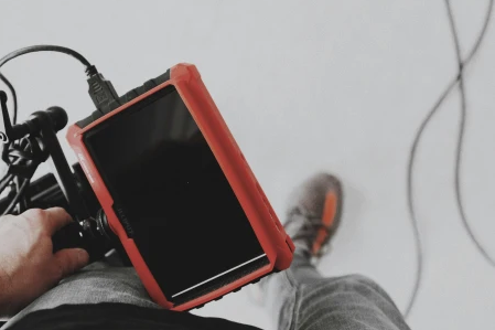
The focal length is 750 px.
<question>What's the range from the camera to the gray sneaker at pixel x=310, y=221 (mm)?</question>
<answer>1359 millimeters</answer>
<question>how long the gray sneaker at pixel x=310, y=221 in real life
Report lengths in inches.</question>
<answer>10.6 inches</answer>
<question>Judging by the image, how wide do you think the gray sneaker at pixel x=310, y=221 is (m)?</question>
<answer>0.095 meters</answer>
